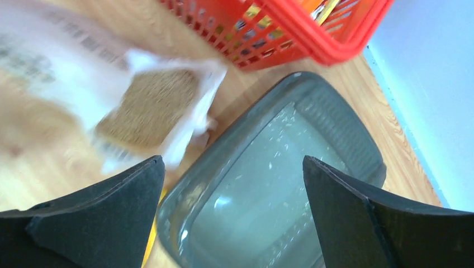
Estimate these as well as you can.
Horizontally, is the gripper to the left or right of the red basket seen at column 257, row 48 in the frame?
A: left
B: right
A
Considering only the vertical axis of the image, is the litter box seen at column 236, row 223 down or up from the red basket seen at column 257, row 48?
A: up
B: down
B
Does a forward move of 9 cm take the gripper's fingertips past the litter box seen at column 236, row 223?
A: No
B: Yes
B
